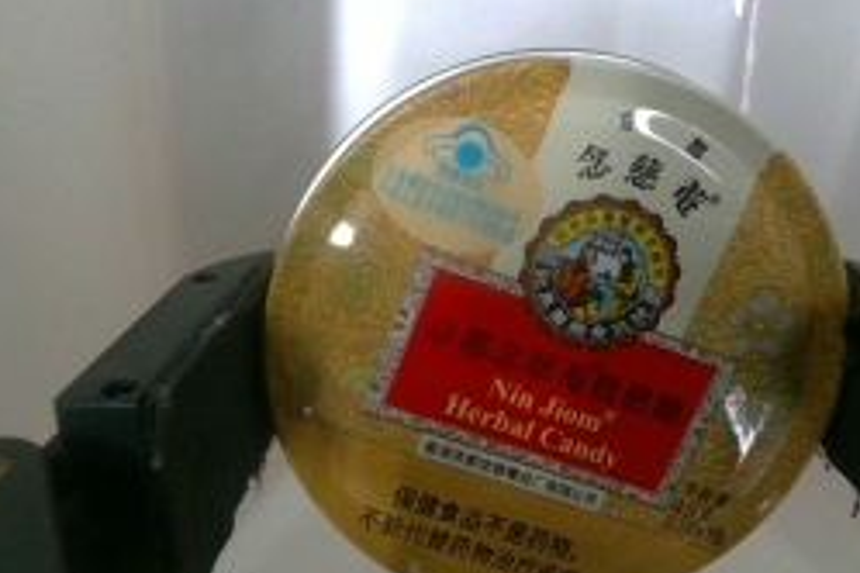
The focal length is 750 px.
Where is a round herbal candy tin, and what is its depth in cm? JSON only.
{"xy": [557, 312], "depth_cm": 8.2}
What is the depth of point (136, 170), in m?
0.152
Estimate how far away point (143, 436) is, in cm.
6.5
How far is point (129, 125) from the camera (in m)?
0.149
